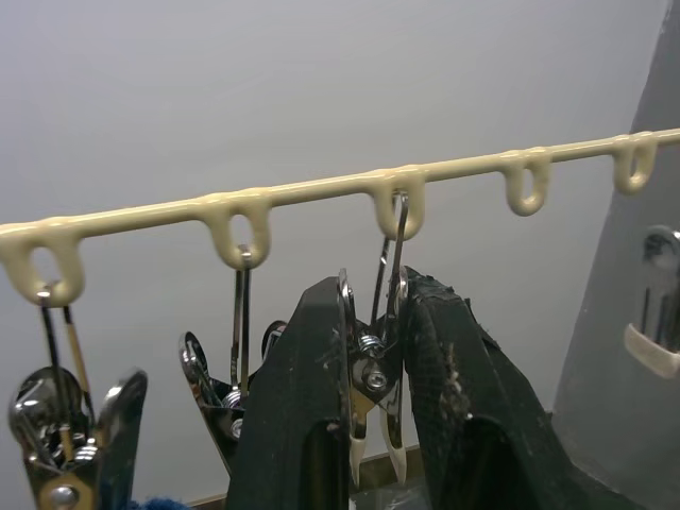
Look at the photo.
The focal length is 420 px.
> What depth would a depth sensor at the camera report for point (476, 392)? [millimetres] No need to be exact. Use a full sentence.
The estimated depth of point (476, 392) from the camera is 62 millimeters.
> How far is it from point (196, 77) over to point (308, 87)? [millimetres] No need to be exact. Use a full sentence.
As the crow flies, point (196, 77) to point (308, 87) is 164 millimeters.
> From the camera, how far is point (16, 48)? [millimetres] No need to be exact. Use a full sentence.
Point (16, 48) has a depth from the camera of 526 millimeters.
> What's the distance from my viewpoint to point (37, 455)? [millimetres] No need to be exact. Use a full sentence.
The image puts point (37, 455) at a depth of 110 millimeters.
